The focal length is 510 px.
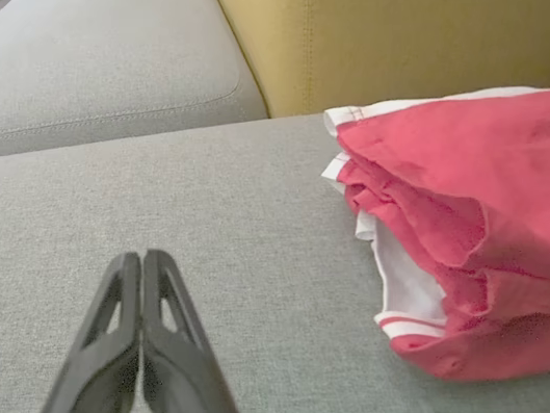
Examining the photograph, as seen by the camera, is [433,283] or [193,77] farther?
[193,77]

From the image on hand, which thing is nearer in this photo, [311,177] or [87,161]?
[311,177]

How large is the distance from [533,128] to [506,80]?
0.391 meters

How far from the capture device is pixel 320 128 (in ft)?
1.561

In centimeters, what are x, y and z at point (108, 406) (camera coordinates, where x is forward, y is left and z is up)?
(6.8, 2.3, -2.8)

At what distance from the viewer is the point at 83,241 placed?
31.9 centimetres

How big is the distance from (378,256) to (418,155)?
0.053 metres

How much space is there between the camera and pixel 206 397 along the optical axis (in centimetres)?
6.9

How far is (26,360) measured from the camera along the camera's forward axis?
0.240 m

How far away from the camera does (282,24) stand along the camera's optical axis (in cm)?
61.8

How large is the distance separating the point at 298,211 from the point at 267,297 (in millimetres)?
82

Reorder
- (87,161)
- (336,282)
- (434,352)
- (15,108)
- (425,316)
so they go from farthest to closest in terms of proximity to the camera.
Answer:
(15,108), (87,161), (336,282), (425,316), (434,352)

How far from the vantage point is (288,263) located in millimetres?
305

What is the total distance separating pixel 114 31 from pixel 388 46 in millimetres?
449

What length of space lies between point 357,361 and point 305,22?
16.85 inches

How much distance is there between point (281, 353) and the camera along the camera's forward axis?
0.253 m

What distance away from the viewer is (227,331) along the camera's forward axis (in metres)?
0.263

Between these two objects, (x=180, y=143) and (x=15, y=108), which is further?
(x=15, y=108)

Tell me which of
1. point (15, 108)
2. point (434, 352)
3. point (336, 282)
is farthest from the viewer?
point (15, 108)

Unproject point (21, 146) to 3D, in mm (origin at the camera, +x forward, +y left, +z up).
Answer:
(615, 325, 81)

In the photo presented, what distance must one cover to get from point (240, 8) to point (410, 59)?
37.2cm

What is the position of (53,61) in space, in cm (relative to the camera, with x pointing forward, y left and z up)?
(70.9, 32.0, 21.6)

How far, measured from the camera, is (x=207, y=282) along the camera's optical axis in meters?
0.290
